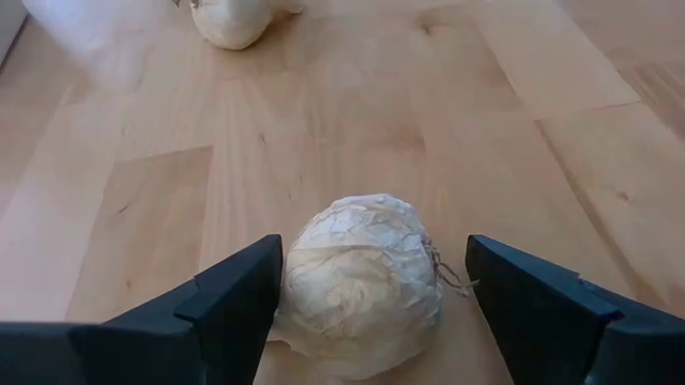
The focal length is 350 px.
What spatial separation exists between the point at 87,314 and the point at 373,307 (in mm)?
107

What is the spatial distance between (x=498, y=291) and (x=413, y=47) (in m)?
0.138

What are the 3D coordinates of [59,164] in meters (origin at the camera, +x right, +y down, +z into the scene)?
(-0.139, -0.015, 0.167)

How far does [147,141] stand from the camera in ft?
0.551

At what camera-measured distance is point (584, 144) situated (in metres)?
0.135

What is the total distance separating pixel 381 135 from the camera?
5.95 inches

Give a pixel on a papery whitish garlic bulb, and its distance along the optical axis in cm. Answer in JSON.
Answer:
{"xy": [359, 283], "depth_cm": 8.3}

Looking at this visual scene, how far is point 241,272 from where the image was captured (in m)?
0.079

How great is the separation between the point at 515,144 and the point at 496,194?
0.026 m

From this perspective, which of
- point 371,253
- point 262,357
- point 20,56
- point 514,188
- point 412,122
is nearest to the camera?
point 371,253

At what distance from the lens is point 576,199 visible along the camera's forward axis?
0.403 feet

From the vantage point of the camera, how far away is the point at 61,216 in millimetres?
149

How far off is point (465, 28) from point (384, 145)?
9.3 centimetres

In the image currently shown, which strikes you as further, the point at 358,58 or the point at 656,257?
the point at 358,58

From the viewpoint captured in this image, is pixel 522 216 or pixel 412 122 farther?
pixel 412 122

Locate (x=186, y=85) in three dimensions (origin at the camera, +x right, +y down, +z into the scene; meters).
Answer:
(-0.087, -0.061, 0.189)

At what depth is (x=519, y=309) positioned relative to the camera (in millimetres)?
81

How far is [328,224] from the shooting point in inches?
3.68
